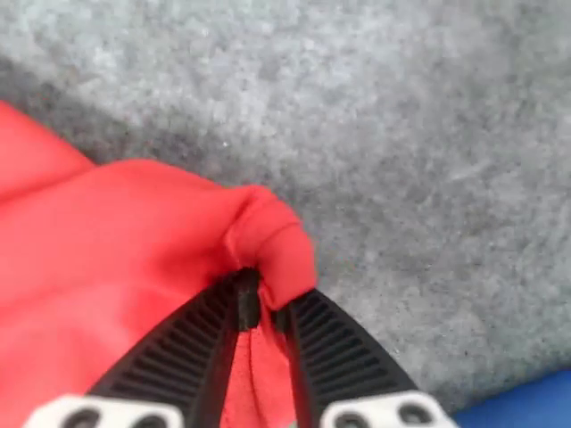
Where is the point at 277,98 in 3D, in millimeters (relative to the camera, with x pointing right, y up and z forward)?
(-5, 32, 109)

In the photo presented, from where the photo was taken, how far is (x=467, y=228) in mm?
123

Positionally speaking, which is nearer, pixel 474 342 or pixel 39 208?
pixel 39 208

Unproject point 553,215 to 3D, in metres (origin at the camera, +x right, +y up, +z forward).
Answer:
(0.079, 0.000, 0.123)

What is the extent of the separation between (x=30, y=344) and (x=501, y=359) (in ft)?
0.490

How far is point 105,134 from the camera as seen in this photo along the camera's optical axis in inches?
4.33

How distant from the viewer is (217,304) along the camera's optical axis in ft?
0.360

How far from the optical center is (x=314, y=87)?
0.109 meters

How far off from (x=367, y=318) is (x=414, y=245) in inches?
1.13

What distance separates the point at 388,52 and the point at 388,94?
11mm

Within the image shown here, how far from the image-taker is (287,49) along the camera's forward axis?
4.17 inches

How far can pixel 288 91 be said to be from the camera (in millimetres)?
109

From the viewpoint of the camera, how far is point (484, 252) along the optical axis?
4.93 inches

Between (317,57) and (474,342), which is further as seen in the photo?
(474,342)

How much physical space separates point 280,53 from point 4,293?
0.100 metres

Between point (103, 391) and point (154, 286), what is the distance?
40 millimetres

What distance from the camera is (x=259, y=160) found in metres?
0.114

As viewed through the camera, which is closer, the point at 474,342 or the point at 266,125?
the point at 266,125

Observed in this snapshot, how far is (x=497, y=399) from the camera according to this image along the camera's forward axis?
134mm

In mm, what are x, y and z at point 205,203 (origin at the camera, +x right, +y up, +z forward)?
(-24, 3, 108)

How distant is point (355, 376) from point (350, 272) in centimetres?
4.2
